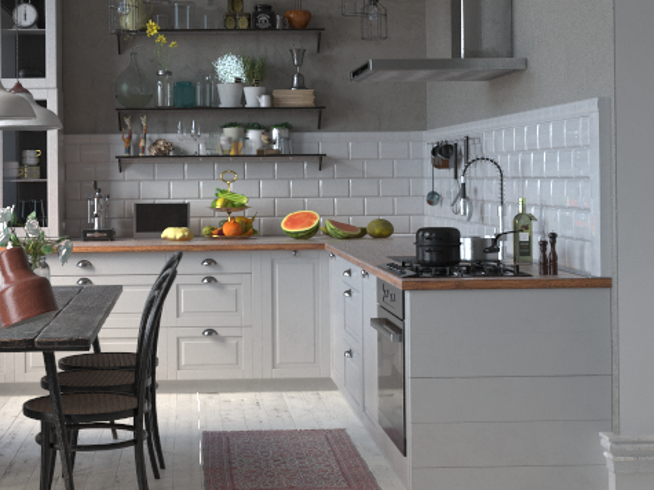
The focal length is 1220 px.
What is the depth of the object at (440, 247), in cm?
469.2
